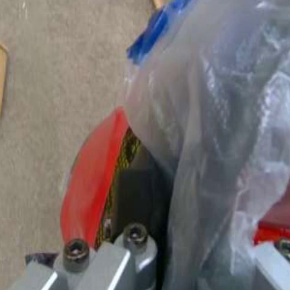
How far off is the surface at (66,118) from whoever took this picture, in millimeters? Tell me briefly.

In camera coordinates, the surface at (66,118) has a depth of 436 mm.

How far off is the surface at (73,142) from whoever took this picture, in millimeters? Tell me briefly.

In camera coordinates, the surface at (73,142) has a depth of 435 mm.

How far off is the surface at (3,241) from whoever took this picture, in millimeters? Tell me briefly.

In camera coordinates, the surface at (3,241) has a depth of 382 mm.

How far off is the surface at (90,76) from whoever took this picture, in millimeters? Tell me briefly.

In camera coordinates, the surface at (90,76) has a depth of 458 mm.

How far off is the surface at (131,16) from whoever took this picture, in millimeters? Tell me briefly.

In camera coordinates, the surface at (131,16) has a depth of 498 mm.

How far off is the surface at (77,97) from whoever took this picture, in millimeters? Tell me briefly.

In camera coordinates, the surface at (77,97) has a depth of 447 mm.

